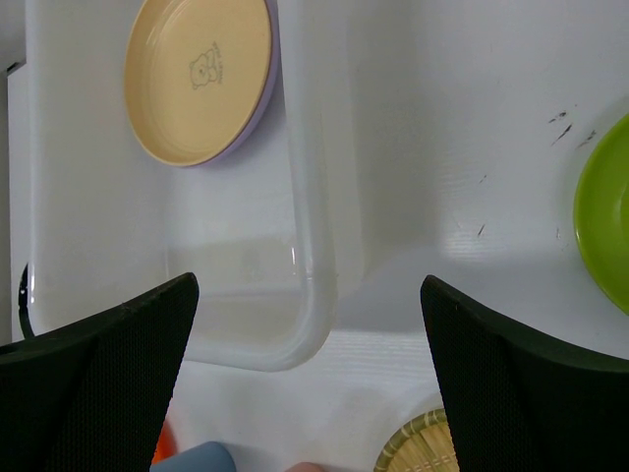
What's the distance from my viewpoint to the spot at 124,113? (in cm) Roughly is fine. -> 42
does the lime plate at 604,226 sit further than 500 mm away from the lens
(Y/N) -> N
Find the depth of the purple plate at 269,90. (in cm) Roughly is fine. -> 34
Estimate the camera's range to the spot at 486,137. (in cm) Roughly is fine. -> 27
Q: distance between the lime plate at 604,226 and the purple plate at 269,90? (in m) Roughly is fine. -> 0.27
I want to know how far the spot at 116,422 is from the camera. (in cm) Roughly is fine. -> 9
